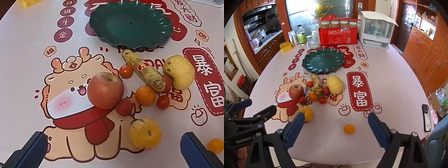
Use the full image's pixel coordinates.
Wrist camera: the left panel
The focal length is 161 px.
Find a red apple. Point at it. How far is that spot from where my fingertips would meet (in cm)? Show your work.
Where the fingertips would meet: pixel (111, 130), depth ≈ 13.1 cm
Red apple: pixel (105, 89), depth ≈ 27.5 cm
Ahead = object depth - fingertip depth = 27.5 - 13.1 = 14.4 cm
Right of the fingertips ≈ -1.1 cm
Down from the fingertips ≈ -3.2 cm
Total distance = sqrt(ahead^2 + right^2 + down^2) = sqrt(14.4^2 + (-1.1)^2 + (-3.2)^2) = 14.8 cm
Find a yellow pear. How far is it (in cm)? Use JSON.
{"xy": [180, 72], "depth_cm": 29.1}
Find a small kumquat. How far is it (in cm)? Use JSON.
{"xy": [215, 145], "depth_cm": 24.6}
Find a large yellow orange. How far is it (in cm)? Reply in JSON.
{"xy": [145, 133], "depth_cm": 23.8}
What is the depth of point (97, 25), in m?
0.42
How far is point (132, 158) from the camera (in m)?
0.26
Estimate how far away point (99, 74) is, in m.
0.29
